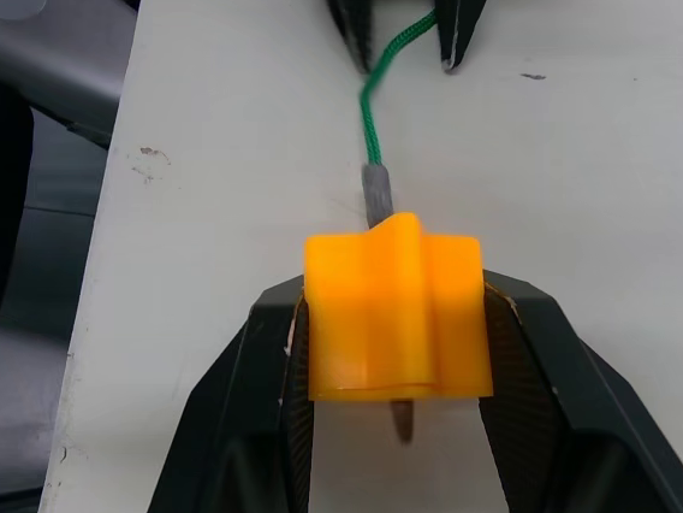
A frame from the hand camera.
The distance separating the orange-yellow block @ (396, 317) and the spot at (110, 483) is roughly 6.4 cm.
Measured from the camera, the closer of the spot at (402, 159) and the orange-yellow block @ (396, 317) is the orange-yellow block @ (396, 317).
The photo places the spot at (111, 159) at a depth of 10.8 cm.
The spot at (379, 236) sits 8.2 cm from the camera.
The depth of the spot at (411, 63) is 11.9 cm.
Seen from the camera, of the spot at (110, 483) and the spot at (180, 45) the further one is the spot at (180, 45).
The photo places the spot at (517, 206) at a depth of 10.8 cm.
